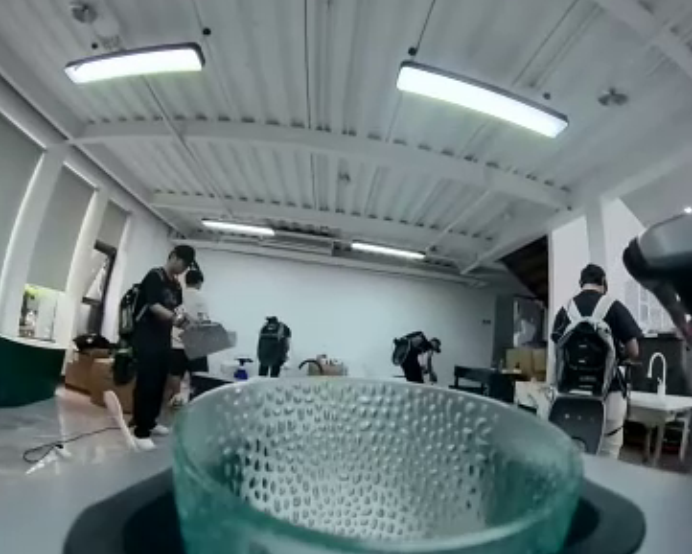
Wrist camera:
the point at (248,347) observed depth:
4.87 m
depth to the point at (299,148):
2.68 m
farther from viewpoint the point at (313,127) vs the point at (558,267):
the point at (558,267)
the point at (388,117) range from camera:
2.37 m
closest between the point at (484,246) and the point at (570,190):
the point at (570,190)
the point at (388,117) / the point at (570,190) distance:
2.21 m
